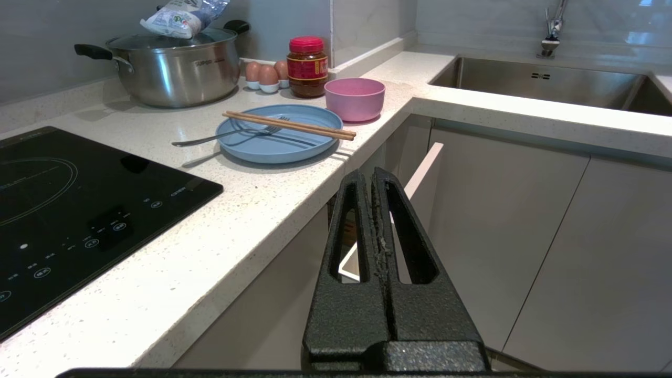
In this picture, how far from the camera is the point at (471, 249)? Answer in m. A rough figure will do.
0.91 m

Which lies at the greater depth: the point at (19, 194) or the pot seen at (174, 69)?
The pot seen at (174, 69)

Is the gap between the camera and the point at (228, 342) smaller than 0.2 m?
Nope

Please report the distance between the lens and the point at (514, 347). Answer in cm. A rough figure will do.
104 cm

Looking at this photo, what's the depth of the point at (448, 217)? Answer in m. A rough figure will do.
0.89 m

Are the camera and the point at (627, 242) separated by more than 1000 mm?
Nope

